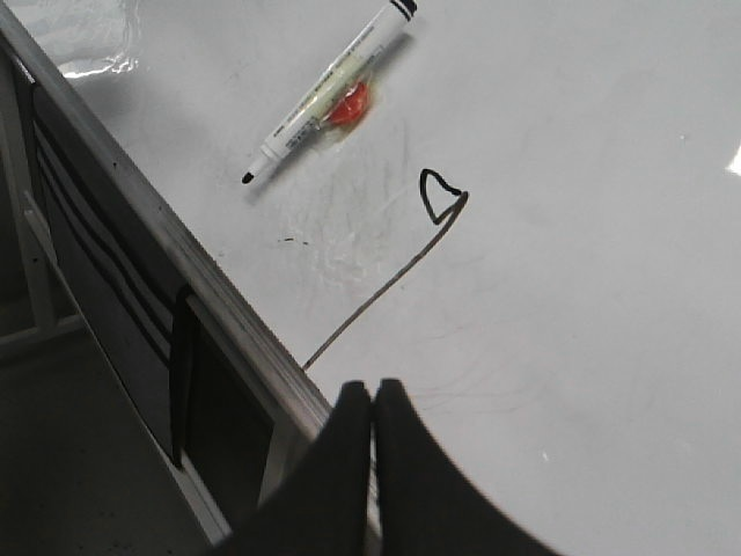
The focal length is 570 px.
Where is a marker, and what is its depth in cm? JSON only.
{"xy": [384, 28], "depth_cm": 31.5}
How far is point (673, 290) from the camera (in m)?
0.237
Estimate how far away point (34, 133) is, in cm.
69.6
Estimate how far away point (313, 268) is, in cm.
31.5
